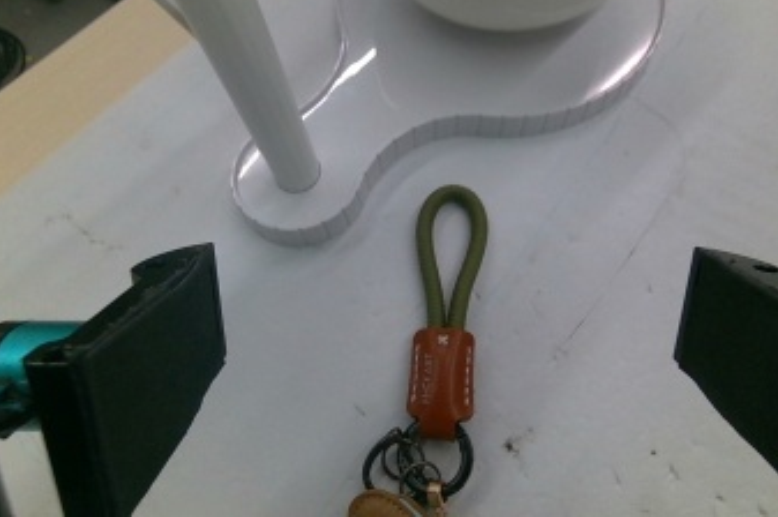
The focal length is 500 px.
Would you mind estimating how wide the green strap is? Measure in millimeters.

Looks like 26 mm.

When you look at this picture and think about how far things are from the camera, which would you say is nearer, the green strap or the keychain?

The keychain, it seems.

